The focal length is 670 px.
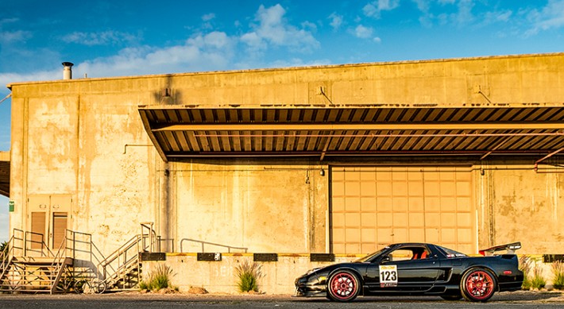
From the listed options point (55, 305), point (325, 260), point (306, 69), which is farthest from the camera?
point (306, 69)

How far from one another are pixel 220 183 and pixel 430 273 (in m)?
11.1

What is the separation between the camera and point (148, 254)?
21.0 meters

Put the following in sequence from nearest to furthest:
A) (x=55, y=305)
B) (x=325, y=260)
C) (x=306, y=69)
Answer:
(x=55, y=305), (x=325, y=260), (x=306, y=69)

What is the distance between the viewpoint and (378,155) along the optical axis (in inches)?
975

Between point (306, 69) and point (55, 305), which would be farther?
point (306, 69)

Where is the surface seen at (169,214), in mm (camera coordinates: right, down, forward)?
(-4036, 2138, 23981)

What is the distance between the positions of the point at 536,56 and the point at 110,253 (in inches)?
653

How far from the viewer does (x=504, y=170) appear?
24696mm

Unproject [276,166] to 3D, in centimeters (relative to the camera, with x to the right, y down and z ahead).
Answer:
(-19, 43, 2438)

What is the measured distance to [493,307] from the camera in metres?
12.2

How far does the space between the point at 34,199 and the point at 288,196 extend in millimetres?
9322

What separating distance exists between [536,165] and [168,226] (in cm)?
1327

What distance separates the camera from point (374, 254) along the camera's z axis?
15.3 m

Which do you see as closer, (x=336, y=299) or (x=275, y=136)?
(x=336, y=299)

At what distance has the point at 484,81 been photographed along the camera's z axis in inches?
952

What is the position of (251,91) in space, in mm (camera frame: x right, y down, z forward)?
(-1104, -2249, 24232)

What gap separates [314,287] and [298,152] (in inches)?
394

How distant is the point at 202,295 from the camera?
63.8 feet

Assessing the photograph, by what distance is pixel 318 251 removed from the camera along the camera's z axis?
2398 centimetres

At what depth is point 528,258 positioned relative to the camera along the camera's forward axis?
2079 centimetres

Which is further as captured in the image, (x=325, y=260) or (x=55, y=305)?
(x=325, y=260)

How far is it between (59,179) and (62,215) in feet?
4.31
